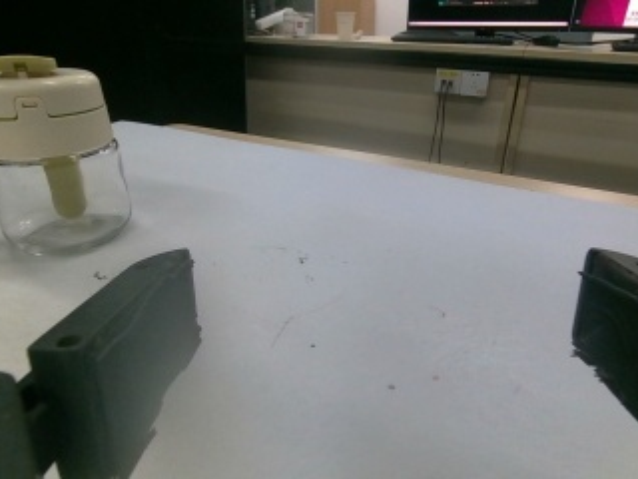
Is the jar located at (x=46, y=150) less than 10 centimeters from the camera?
Nope
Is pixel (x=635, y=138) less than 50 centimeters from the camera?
Nope
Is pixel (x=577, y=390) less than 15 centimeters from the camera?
Nope
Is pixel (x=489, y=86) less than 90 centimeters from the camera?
Nope
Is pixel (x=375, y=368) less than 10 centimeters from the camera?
Nope
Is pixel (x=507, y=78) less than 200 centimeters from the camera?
Yep
